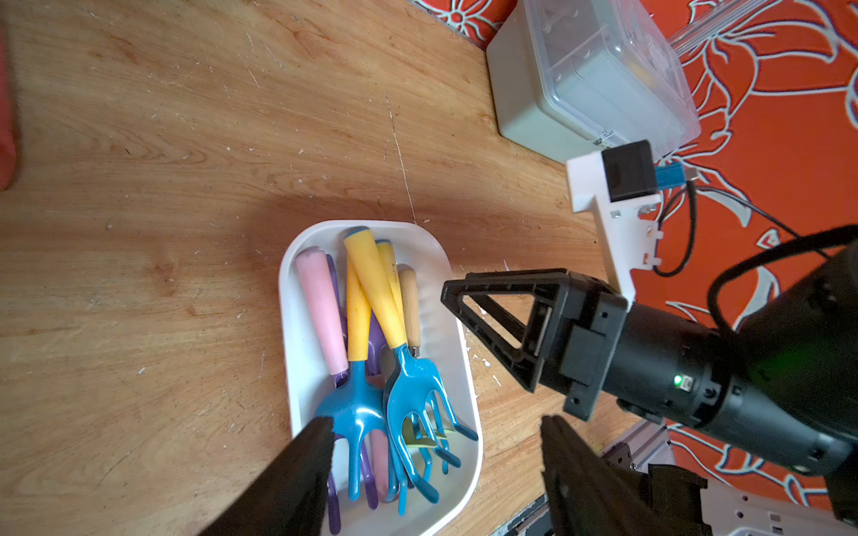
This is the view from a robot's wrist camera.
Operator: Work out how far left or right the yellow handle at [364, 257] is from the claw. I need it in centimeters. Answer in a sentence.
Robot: Centering the tool tip on the yellow handle at [364, 257] calls for a sideways translation of 6.3 centimeters to the left.
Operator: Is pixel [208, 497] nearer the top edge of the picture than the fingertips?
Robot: No.
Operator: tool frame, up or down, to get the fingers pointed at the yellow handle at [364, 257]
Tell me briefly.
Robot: The gripper should go down.
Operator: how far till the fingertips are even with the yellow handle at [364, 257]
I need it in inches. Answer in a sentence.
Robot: The gripper's remaining advance to be level with the yellow handle at [364, 257] is 7.2 inches.
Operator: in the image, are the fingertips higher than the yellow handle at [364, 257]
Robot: No.
